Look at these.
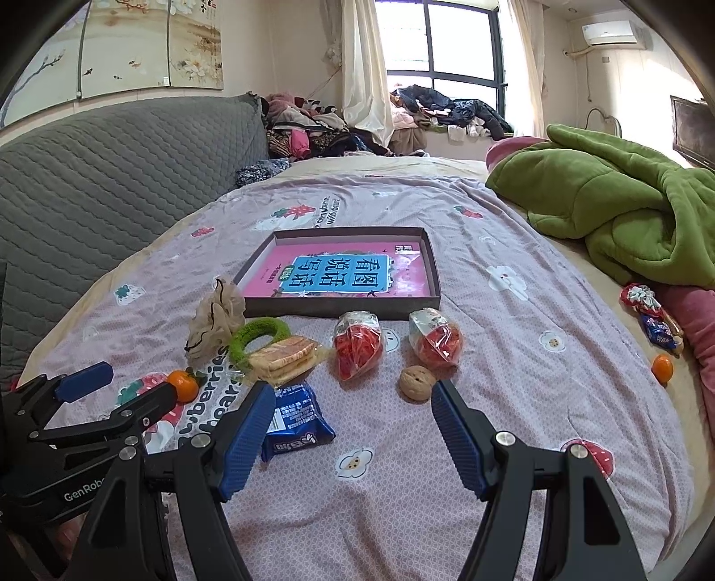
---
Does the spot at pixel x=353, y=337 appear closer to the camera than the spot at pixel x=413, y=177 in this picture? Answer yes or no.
yes
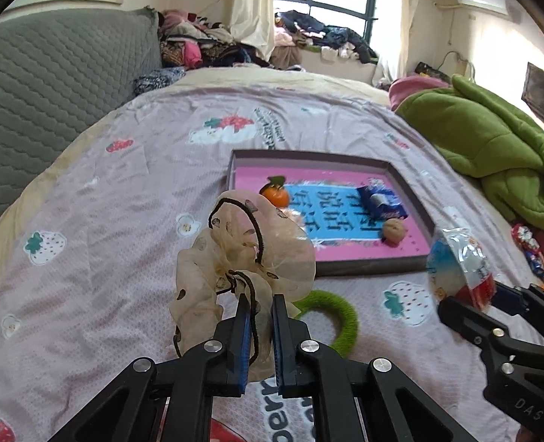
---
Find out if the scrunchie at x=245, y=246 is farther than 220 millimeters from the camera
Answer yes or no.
no
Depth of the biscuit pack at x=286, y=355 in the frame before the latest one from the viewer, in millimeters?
259 millimeters
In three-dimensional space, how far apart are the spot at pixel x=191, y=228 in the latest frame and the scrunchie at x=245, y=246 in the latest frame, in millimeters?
173 millimeters
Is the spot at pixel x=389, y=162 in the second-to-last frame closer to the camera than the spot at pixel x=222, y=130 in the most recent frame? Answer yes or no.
no
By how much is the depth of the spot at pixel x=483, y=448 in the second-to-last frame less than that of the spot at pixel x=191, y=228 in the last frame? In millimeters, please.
204 millimeters
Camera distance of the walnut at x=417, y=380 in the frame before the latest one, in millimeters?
246 millimeters
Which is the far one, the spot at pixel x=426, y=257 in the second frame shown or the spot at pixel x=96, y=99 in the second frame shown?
the spot at pixel x=96, y=99 in the second frame shown
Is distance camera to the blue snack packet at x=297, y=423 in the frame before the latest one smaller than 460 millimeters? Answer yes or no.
yes
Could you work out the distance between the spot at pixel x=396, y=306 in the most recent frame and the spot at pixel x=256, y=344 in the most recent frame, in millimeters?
188 millimeters
